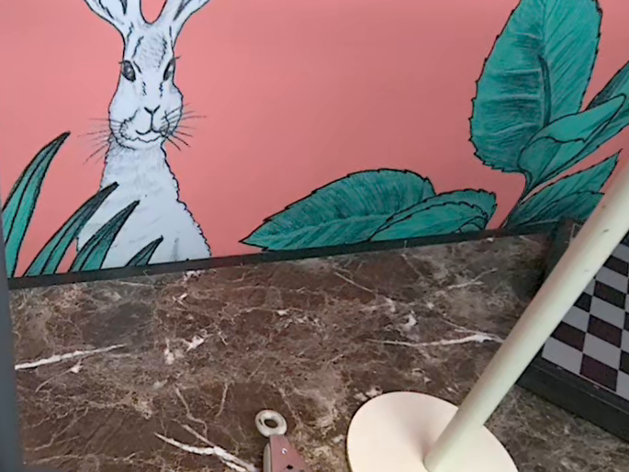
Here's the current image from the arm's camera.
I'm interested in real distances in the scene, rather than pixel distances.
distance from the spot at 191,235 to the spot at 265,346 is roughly 15 cm
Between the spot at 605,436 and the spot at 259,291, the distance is 33 cm.
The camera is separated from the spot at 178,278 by 57 cm.
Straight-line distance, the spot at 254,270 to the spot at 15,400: 39 cm.
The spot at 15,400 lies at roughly 24 cm from the camera.
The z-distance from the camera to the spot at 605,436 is 57 cm.
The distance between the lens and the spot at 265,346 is 54 cm.
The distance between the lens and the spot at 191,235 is 62 cm.
